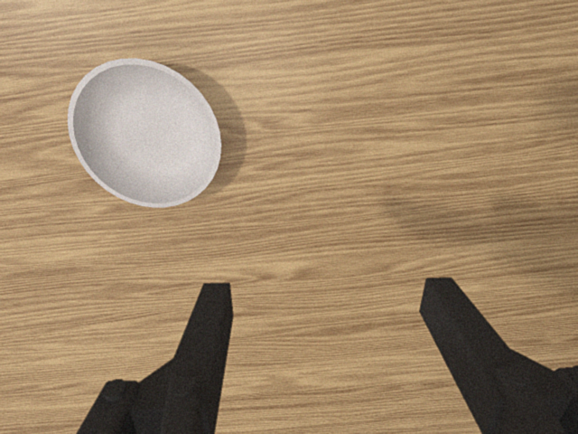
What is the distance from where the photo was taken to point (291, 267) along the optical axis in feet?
0.915

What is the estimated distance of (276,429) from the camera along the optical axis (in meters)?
0.375

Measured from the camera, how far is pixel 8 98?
21.8 centimetres

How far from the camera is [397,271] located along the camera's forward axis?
0.282m

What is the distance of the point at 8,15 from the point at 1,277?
19.3 cm

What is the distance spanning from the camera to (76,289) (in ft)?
0.941

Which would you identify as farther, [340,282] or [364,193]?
[340,282]

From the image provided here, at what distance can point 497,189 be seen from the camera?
0.250m

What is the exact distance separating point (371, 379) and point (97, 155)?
0.989ft

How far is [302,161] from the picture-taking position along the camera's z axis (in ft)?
0.784

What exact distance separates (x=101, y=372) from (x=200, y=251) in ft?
0.562

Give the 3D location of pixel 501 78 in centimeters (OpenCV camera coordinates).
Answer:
(12.9, -8.4, 21.6)

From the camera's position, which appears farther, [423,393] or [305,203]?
[423,393]

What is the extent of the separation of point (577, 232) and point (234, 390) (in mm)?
321

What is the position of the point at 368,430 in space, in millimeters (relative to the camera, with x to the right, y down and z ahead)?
(84, 227, 377)

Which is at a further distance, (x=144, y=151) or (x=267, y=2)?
(x=144, y=151)

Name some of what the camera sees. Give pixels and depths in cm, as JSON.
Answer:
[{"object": "bowl", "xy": [144, 133], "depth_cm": 22.5}]

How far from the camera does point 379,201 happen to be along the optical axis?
0.830 ft
